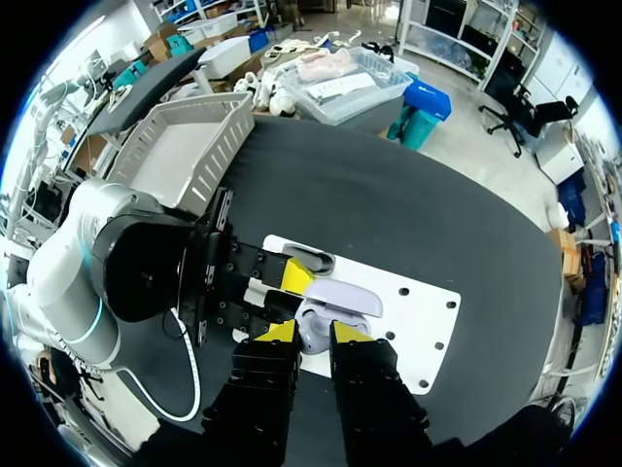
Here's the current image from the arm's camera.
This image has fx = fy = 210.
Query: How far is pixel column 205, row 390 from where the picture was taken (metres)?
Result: Around 0.236 m.
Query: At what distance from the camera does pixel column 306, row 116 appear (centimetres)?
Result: Around 52.2 cm.
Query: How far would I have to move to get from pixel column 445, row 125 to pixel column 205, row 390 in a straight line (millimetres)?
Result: Around 2065 mm.
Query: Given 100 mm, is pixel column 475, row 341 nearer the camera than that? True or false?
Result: False.
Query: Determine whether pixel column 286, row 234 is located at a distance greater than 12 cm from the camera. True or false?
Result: True.
